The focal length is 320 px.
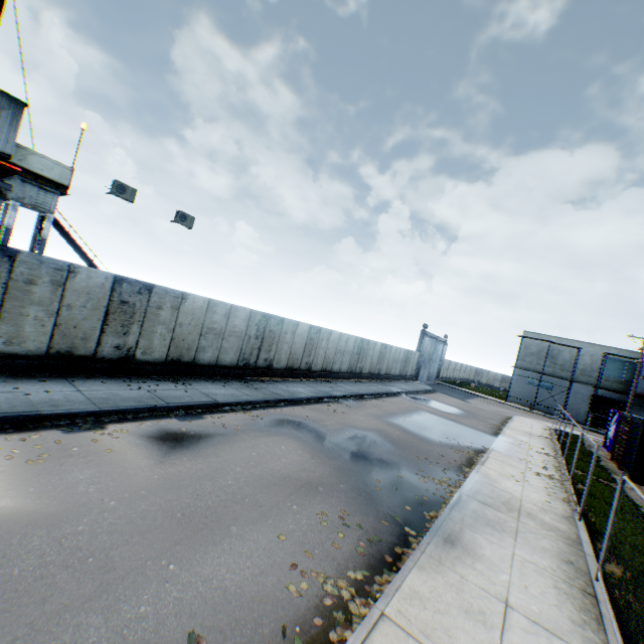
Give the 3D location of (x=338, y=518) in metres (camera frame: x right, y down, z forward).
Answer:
(0.34, 4.00, 6.55)

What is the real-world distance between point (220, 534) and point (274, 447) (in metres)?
3.99

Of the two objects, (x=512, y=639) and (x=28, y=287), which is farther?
(x=28, y=287)

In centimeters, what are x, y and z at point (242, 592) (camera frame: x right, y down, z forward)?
(-107, 361, 430)

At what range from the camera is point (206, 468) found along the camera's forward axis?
23.4 ft

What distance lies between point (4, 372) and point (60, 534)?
6826 millimetres

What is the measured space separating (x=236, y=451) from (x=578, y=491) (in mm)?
12915

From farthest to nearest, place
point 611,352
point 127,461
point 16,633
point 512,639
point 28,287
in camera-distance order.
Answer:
point 611,352 → point 28,287 → point 127,461 → point 512,639 → point 16,633

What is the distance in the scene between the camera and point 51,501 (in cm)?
500

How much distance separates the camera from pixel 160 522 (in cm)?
516

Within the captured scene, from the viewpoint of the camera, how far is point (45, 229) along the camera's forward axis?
12742 millimetres

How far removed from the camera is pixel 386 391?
78.5ft

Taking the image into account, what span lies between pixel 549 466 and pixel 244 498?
48.2ft

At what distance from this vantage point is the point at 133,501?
5477 millimetres

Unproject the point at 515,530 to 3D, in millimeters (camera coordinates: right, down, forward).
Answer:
(4570, 4927, 7598)

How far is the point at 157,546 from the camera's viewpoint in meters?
4.67

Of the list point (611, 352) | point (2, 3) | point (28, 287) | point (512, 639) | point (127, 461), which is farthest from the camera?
point (611, 352)

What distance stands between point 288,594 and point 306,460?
4.46 m

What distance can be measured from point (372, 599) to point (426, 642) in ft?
2.92

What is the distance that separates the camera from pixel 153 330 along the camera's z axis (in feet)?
39.2

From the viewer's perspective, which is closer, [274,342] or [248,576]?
[248,576]

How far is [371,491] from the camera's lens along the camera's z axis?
8.10 meters
